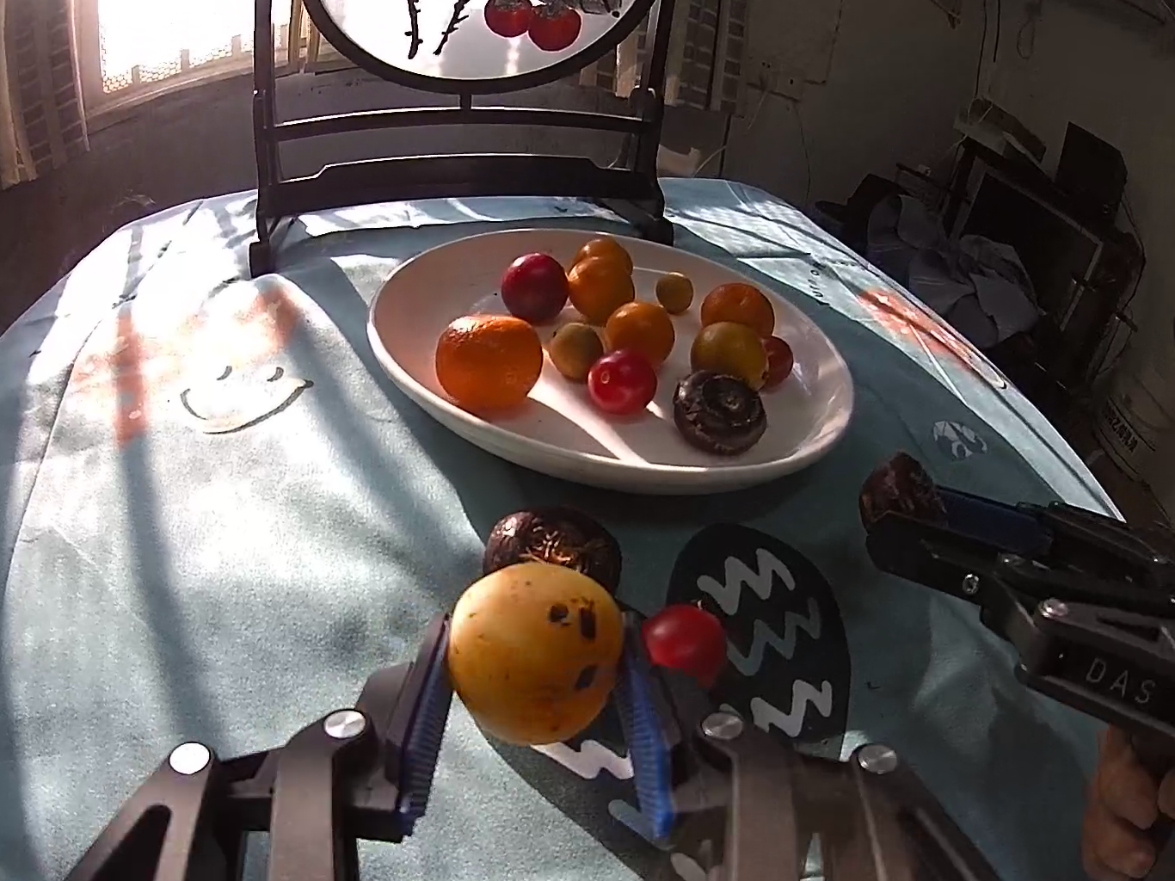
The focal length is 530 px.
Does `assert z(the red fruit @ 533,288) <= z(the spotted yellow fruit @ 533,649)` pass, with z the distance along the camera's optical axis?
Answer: no
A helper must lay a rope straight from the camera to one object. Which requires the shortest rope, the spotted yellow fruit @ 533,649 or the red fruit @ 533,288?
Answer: the spotted yellow fruit
